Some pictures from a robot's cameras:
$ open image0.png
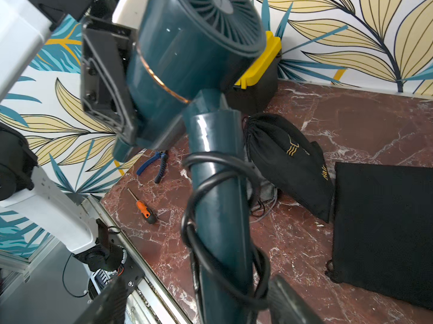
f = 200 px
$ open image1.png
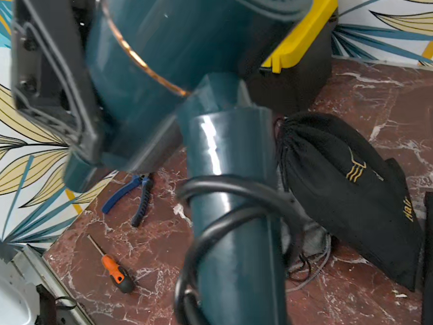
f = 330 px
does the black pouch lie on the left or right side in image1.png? right
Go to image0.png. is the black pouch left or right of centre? right
